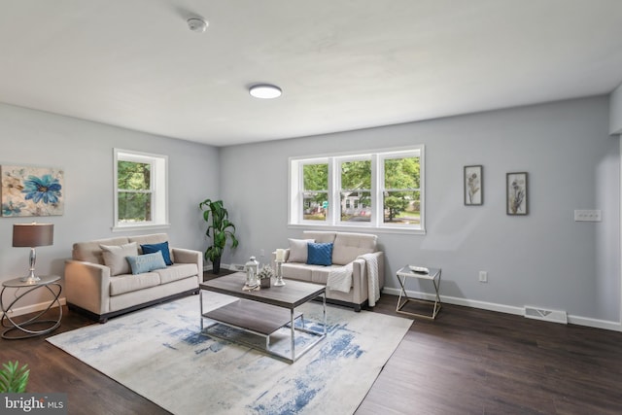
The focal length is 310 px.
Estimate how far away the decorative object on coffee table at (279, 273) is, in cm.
331.2
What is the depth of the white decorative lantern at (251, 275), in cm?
322.6
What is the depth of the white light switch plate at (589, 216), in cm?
341.0
